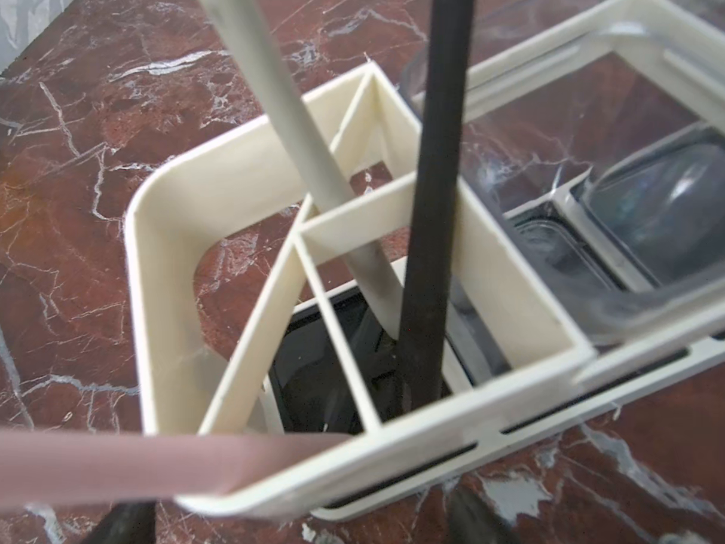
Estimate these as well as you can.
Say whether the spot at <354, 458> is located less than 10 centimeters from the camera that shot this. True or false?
True
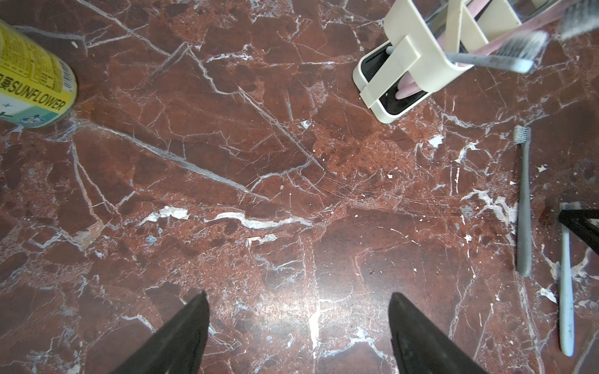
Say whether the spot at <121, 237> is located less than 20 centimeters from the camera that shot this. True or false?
False
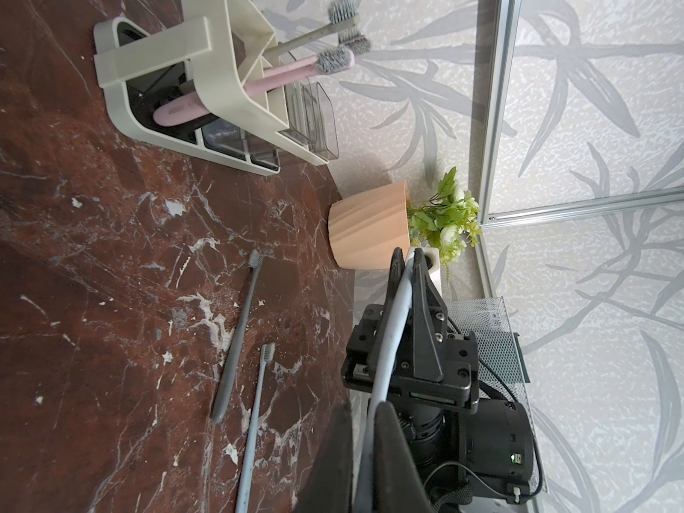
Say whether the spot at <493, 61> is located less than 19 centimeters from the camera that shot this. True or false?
False
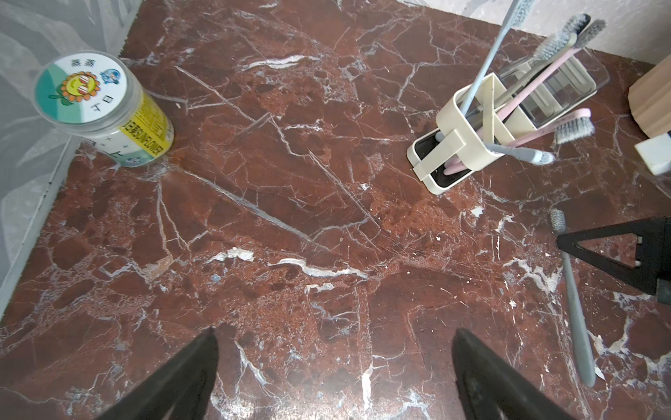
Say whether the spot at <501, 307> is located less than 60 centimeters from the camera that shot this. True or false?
True
